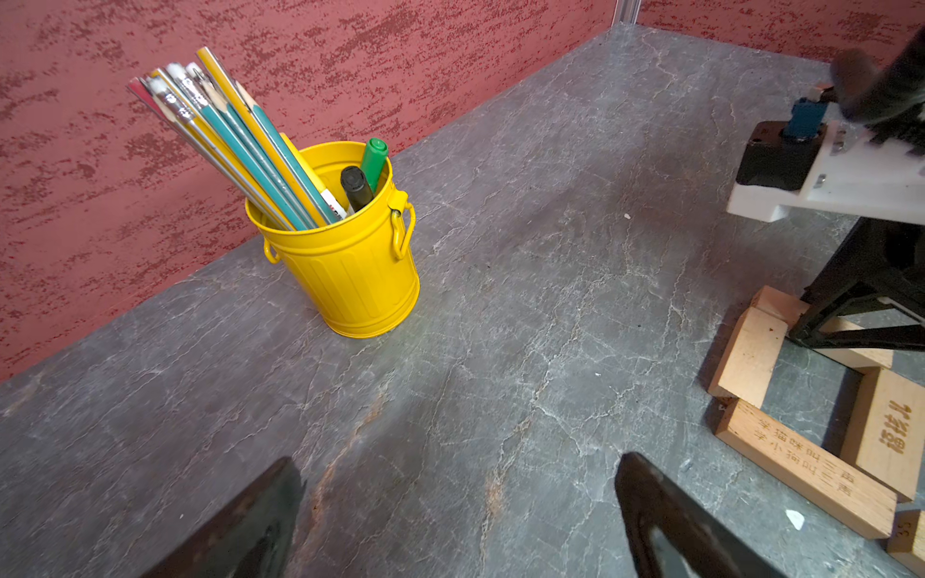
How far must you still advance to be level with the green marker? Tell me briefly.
It's 6.4 inches.
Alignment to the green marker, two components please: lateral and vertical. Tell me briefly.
I'd say 2.1 inches to the left and 2.6 inches up.
